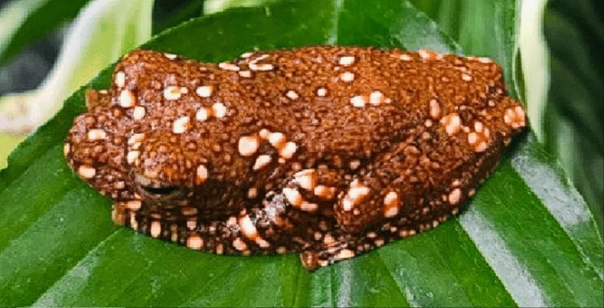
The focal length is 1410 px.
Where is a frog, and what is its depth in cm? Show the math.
Location: (295, 147)
Edge pixels: (67, 158), (520, 132)
Apparent size = sqrt((520 - 67)^2 + (158 - 132)^2) = 454 px
Real size ≈ 3.4 cm
Depth = focal length * real size / apparent size = 1410 * 3.4 / 454 = 10.6 cm
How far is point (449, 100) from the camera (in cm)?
10.8
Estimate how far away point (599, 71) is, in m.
0.126
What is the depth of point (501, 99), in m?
0.111
